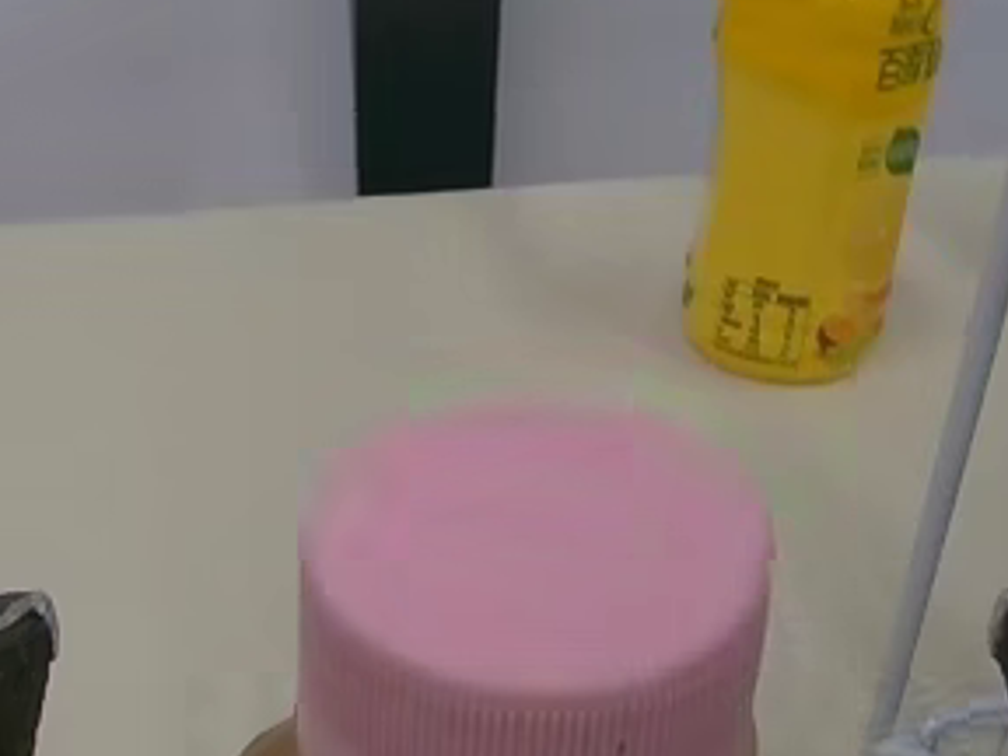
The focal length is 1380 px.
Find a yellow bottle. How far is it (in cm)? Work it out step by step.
Location: (810, 99)
Edges: (715, 79), (927, 104)
Size in the image = √((927 - 715)² + (104 - 79)²) = 213 px
Actual size ≈ 5.9 cm
Distance from the camera = focal length × actual size / size in the image = 1380 × 5.9 / 213 = 38.2 cm
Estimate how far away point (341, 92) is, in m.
0.668
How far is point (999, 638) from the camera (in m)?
0.100
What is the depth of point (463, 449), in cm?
8.5
